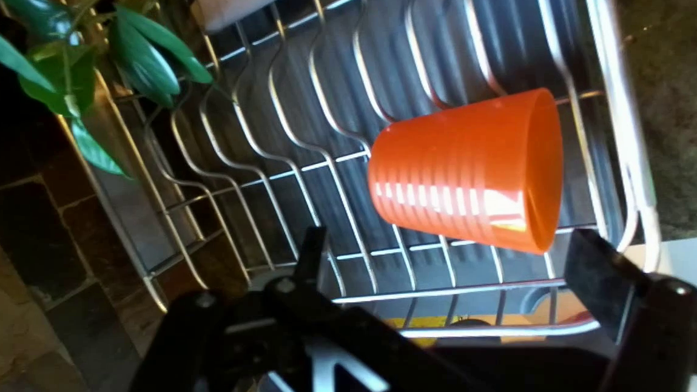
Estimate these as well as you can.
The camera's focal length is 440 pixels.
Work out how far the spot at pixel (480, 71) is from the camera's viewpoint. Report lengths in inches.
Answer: It's roughly 9.5 in from the lens.
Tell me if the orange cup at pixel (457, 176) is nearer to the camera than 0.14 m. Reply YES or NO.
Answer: NO.
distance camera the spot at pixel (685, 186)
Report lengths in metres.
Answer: It's roughly 0.261 m from the lens.
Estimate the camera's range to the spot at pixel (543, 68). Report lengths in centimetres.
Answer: 22.9 cm.
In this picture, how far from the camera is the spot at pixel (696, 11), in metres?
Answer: Somewhere near 0.230 m.
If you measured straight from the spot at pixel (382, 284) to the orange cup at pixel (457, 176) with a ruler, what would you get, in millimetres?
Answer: They're about 152 mm apart.
